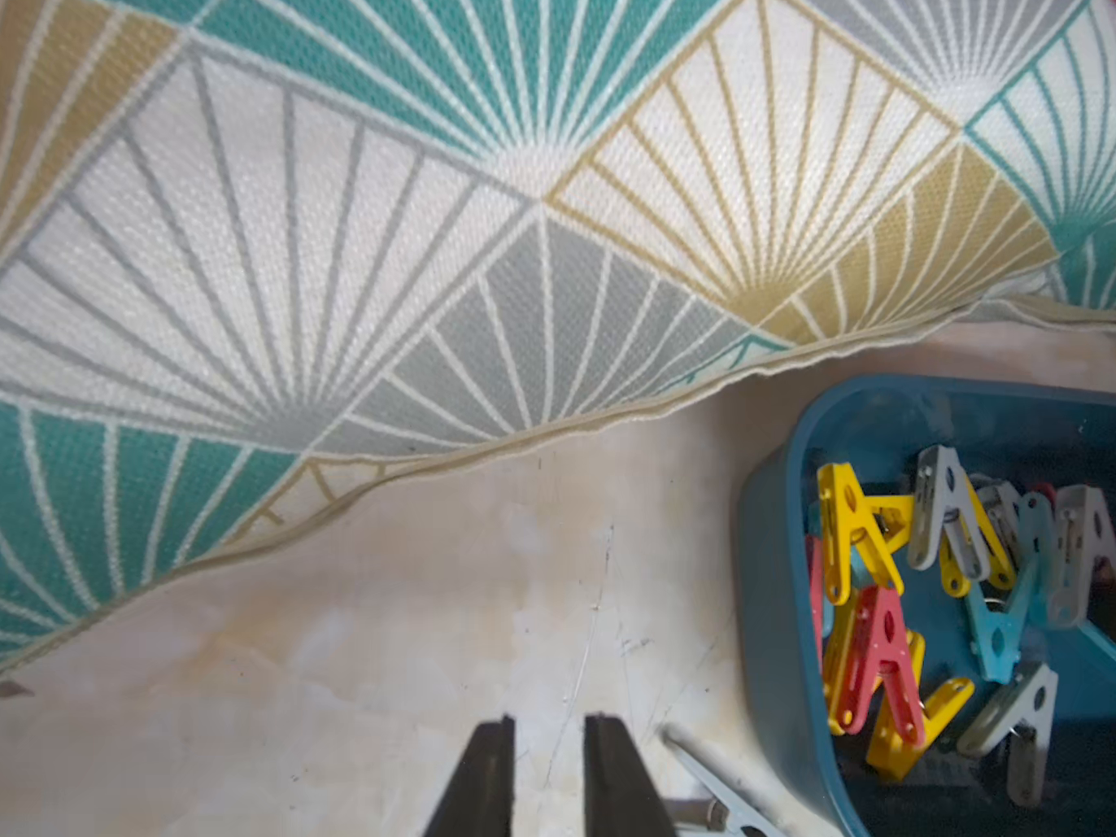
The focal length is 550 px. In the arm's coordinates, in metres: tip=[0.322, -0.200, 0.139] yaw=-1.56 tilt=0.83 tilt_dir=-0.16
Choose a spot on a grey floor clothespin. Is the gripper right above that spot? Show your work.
Grey floor clothespin: at (727, 807)
Where the gripper would land: (486, 693)
Offset right in the image ≈ 0.091 m
Offset up in the image ≈ -0.038 m
Image right, in the arm's axes = (cos(yaw), sin(yaw)) = (cos(-1.56), sin(-1.56)) = (0.011, -1.000)
Image up, in the arm's axes = (-sin(yaw), cos(yaw)) = (1.000, 0.011)
Move = offset right · image right + offset up · image up = 0.091 · (0.011, -1.000) + (-0.038) · (1.000, 0.011) = (-0.037, -0.091) m
Target = tip + move = (0.322, -0.200) + (-0.037, -0.091) = (0.285, -0.291) m
Distance to move = √((-0.037)² + (-0.091)²) = 0.098 m
Lined up (within 0.02 m)? 0.098 ≥ 0.02, so no
